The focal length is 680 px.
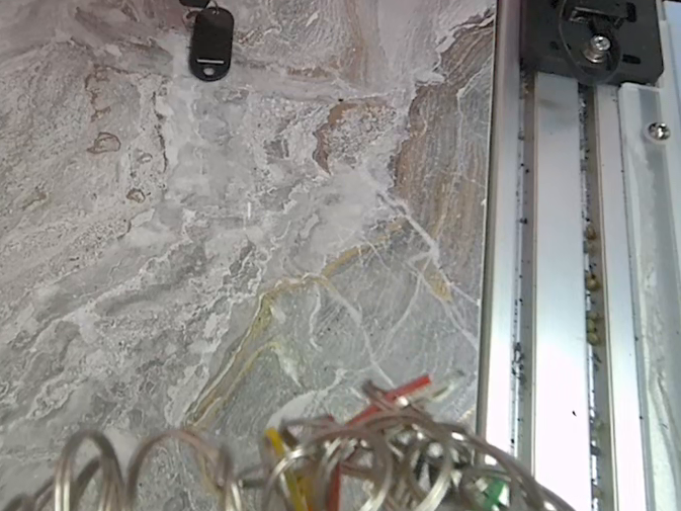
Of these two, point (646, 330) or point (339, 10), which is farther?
point (339, 10)

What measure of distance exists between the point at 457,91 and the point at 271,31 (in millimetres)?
105

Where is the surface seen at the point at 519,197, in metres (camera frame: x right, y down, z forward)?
(0.082, -0.028, 0.348)

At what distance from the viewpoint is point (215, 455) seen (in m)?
0.259

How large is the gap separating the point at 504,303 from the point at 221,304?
0.123 m

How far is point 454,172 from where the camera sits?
0.345m

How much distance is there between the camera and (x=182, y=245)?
0.304 m

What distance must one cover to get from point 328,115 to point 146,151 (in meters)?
0.095

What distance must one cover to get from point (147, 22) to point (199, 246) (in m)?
0.139

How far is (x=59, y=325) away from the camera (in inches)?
10.92

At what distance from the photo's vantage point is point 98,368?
272mm

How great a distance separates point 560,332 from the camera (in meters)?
0.315

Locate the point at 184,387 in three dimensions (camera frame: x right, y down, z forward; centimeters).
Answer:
(-6.5, 4.9, 27.5)

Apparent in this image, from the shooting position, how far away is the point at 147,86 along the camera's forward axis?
34.3cm

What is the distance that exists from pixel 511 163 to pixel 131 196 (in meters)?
0.187

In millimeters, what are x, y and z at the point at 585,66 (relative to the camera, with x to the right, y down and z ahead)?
(123, -94, 375)

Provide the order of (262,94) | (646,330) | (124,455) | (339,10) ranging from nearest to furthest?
1. (124,455)
2. (646,330)
3. (262,94)
4. (339,10)

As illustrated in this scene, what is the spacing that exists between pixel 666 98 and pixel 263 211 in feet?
0.723

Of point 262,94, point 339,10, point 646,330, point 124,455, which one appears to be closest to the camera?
point 124,455

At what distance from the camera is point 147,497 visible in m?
0.254

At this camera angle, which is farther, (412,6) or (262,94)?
(412,6)

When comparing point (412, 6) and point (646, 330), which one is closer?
point (646, 330)

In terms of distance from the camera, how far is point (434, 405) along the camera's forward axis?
0.289m
